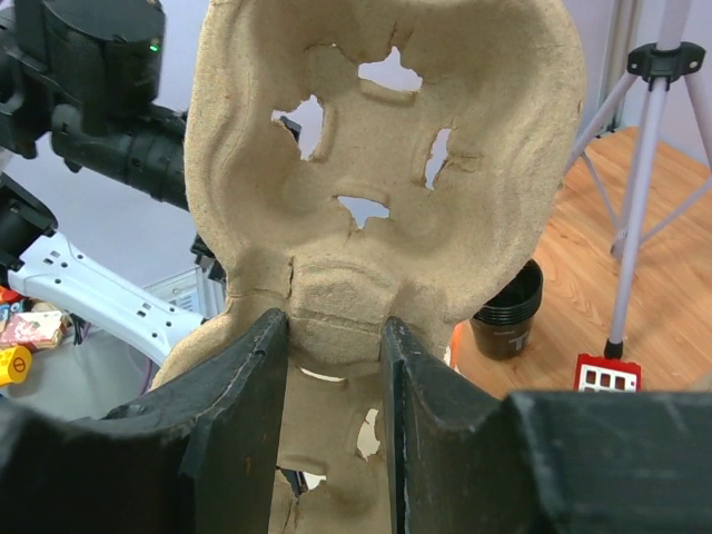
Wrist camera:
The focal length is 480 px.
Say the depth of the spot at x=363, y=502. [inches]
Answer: 7.2 in
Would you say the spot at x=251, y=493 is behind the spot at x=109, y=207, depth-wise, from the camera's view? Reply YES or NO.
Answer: NO
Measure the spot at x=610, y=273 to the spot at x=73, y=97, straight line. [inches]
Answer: 25.4 in
